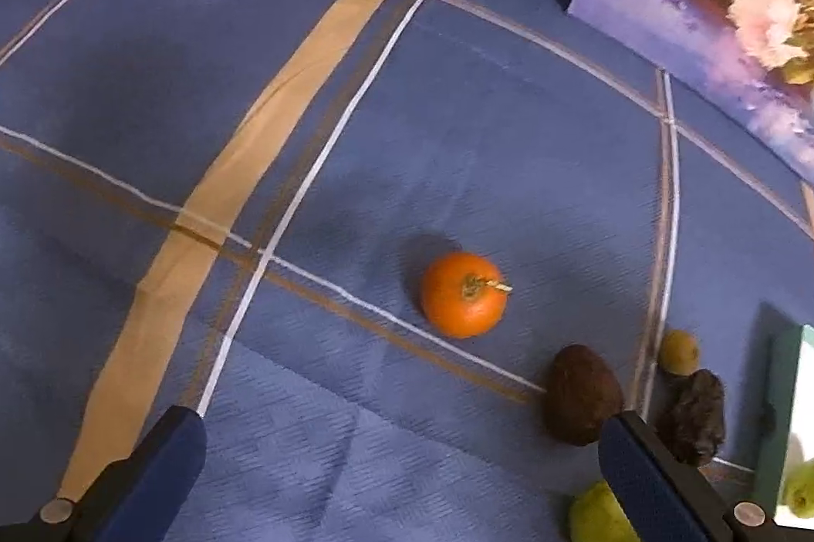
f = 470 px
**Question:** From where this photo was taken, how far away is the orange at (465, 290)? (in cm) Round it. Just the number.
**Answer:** 18

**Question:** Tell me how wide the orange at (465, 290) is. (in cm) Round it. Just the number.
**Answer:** 4

